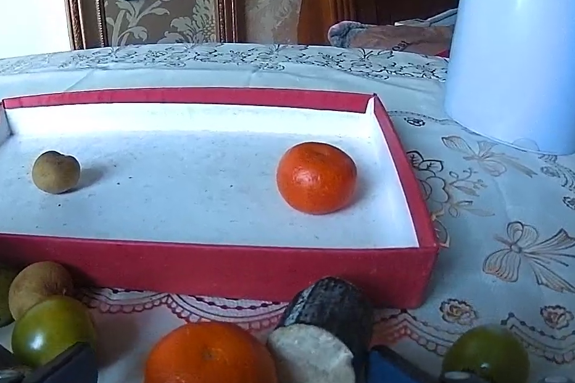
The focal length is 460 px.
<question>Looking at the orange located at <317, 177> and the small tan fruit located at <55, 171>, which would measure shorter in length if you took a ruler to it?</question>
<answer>the small tan fruit</answer>
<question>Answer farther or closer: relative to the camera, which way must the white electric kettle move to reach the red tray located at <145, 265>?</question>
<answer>closer</answer>
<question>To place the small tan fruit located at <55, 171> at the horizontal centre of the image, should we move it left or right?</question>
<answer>right</answer>
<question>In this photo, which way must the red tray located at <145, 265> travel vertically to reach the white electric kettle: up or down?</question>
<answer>up</answer>
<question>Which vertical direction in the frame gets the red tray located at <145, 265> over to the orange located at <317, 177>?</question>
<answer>up</answer>
